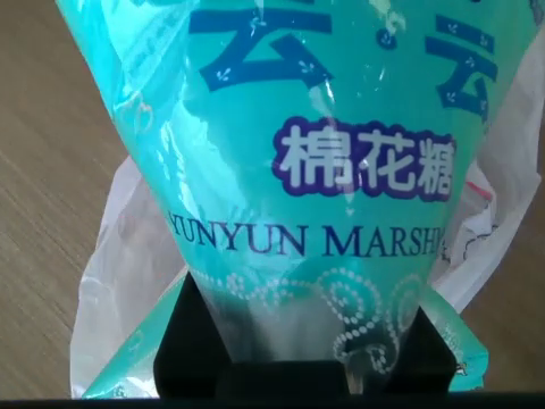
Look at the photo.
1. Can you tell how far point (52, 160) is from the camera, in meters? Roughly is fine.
0.29 m
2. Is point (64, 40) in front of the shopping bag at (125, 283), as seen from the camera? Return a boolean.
false
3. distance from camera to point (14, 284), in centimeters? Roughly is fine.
26 cm
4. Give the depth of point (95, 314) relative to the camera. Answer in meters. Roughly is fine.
0.22 m
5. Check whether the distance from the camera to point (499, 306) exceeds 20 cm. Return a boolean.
true
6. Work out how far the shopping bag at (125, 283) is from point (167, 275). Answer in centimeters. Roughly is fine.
4 cm
